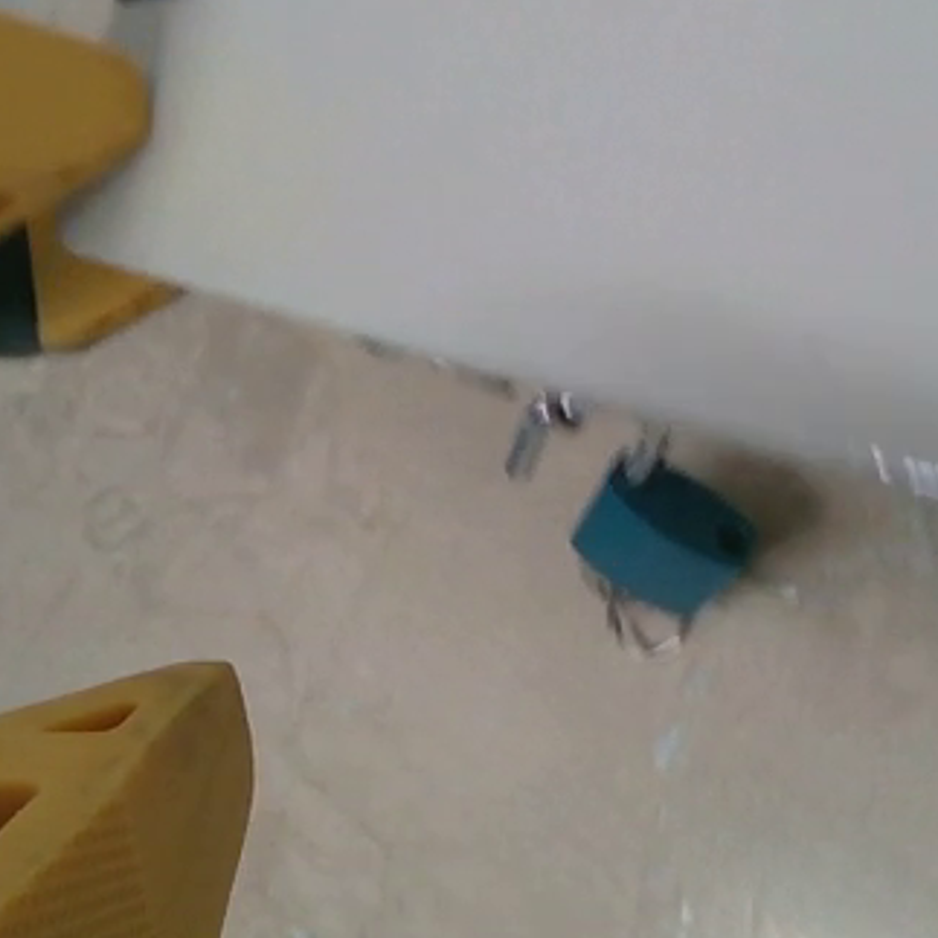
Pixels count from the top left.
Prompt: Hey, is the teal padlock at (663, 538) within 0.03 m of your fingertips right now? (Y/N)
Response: N

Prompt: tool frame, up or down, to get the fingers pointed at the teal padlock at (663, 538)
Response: down

